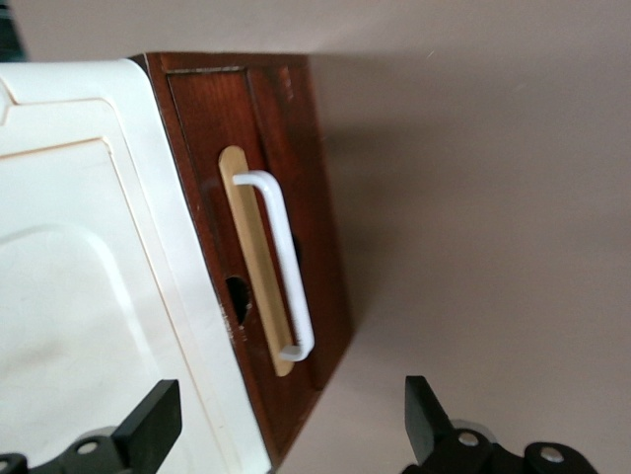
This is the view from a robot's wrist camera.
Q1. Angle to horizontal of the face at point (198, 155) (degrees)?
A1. 90

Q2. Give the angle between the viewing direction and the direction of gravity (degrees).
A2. 36

